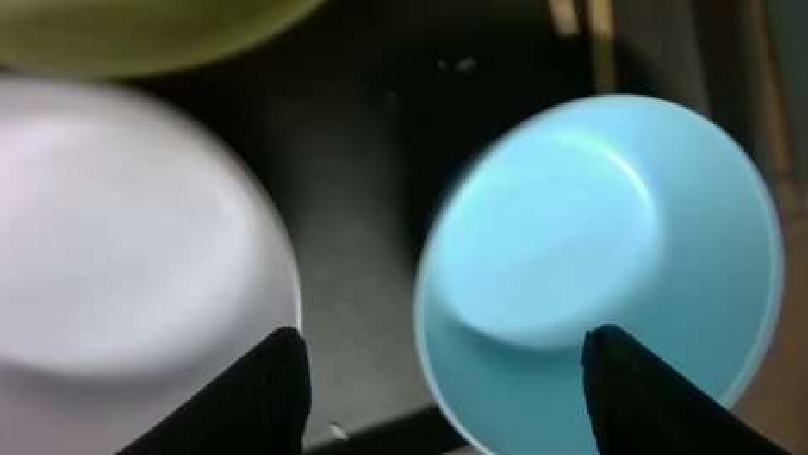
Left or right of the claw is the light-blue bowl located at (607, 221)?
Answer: right
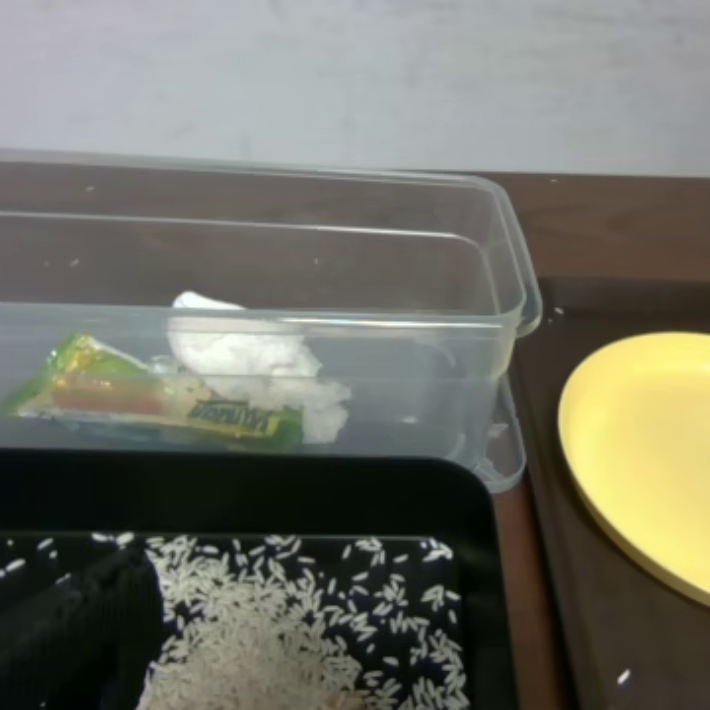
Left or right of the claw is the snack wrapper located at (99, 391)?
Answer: left
